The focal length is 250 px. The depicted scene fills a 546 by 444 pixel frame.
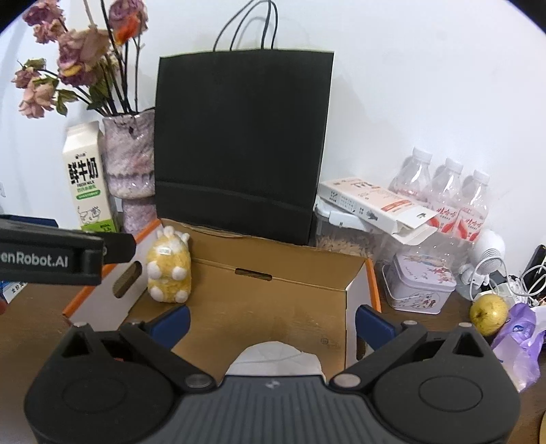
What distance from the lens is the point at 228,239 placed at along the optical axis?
1.219ft

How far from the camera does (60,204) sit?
0.632 m

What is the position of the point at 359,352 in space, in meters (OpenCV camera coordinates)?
(0.095, 0.117, 0.253)

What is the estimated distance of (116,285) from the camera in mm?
282

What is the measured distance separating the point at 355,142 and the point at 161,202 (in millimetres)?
333

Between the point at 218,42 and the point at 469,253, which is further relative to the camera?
the point at 469,253

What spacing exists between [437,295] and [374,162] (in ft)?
0.781

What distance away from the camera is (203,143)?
1.047 feet

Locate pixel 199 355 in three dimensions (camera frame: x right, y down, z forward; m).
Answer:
(-0.086, 0.126, 0.269)

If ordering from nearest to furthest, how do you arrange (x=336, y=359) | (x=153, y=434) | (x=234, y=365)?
(x=153, y=434) → (x=234, y=365) → (x=336, y=359)

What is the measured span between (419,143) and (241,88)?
0.291 m

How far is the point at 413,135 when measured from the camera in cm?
33.8

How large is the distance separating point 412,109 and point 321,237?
10.22 inches

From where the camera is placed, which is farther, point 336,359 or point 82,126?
point 82,126

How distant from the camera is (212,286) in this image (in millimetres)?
365

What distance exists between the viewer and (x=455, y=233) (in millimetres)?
351

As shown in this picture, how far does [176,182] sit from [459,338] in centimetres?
38.6

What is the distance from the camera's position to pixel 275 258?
371 mm

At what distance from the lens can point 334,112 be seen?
1.166ft

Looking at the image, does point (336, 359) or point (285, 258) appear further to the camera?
point (285, 258)

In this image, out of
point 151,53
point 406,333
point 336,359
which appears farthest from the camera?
point 151,53

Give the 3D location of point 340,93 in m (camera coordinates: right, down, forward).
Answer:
(0.104, -0.240, 0.335)

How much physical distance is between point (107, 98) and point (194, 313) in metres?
0.371
